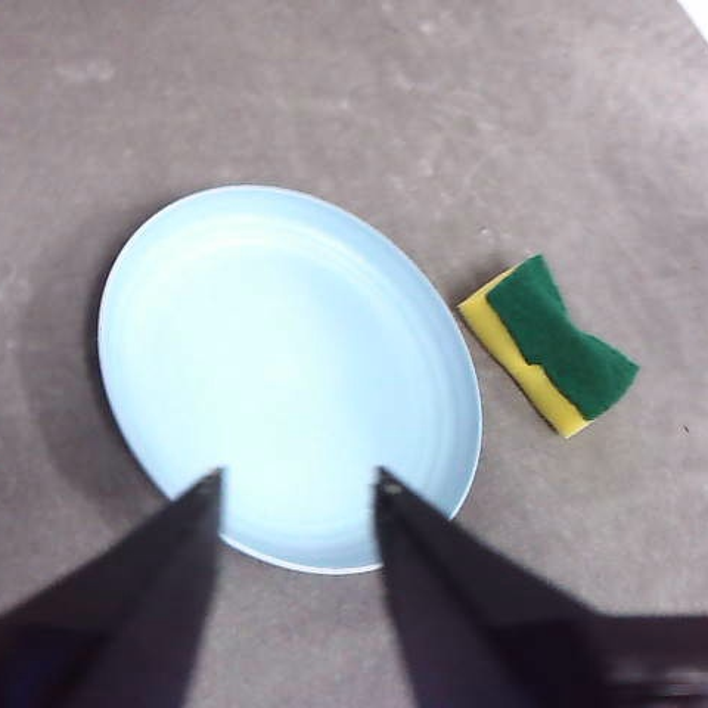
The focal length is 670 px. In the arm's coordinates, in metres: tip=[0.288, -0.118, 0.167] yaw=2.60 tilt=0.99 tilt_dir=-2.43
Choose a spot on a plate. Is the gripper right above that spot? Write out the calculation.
Plate: at (279, 350)
Going straight down, the gripper lands at: (120, 629)
Offset right in the image ≈ 0.060 m
Offset up in the image ≈ 0.135 m
Image right, in the arm's axes = (cos(yaw), sin(yaw)) = (cos(2.60), sin(2.60)) = (-0.857, 0.516)
Image up, in the arm's axes = (-sin(yaw), cos(yaw)) = (-0.516, -0.857)
Move = offset right × image right + offset up × image up = 0.060 × (-0.857, 0.516) + 0.135 × (-0.516, -0.857) = (-0.121, -0.085) m
Goal = tip + move = (0.288, -0.118) + (-0.121, -0.085) = (0.167, -0.203) m
Distance to move = √((-0.121)² + (-0.085)²) = 0.148 m
Lined up (within 0.02 m)? 0.148 ≥ 0.02, so no
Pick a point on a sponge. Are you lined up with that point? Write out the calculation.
Sponge: at (571, 375)
Going straight down, the gripper lands at: (120, 629)
Offset right in the image ≈ 0.241 m
Offset up in the image ≈ 0.153 m
Image right, in the arm's axes = (cos(yaw), sin(yaw)) = (cos(2.60), sin(2.60)) = (-0.857, 0.516)
Image up, in the arm's axes = (-sin(yaw), cos(yaw)) = (-0.516, -0.857)
Move = offset right × image right + offset up × image up = 0.241 × (-0.857, 0.516) + 0.153 × (-0.516, -0.857) = (-0.285, -0.007) m
Goal = tip + move = (0.288, -0.118) + (-0.285, -0.007) = (0.003, -0.125) m
Distance to move = √((-0.285)² + (-0.007)²) = 0.285 m
Lined up (within 0.02 m)? 0.285 ≥ 0.02, so no
